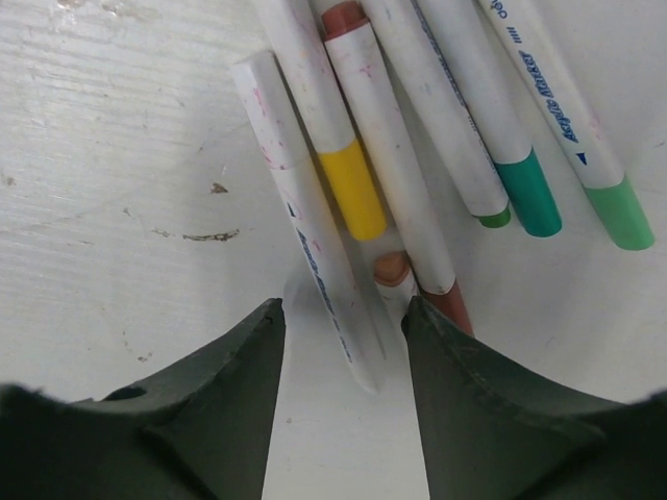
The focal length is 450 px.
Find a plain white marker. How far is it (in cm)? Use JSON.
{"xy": [264, 94], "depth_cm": 12.1}
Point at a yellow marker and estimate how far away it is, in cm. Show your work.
Pixel: (310, 57)
Edges: (304, 123), (344, 107)
Apparent span = sqrt((344 - 304)^2 + (123 - 107)^2) = 43 px
True span ≈ 1.2 cm
Depth = focal length * true span / apparent span = 450 * 1.2 / 43 = 12.6 cm
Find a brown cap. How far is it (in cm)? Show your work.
Pixel: (392, 265)
Edges: (374, 269), (410, 269)
Apparent span = 410 - 374 = 36 px
True span ≈ 1.2 cm
Depth = focal length * true span / apparent span = 450 * 1.2 / 36 = 15.0 cm
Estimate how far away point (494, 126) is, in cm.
13.2
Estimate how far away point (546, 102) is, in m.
0.132
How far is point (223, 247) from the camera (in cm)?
14.9
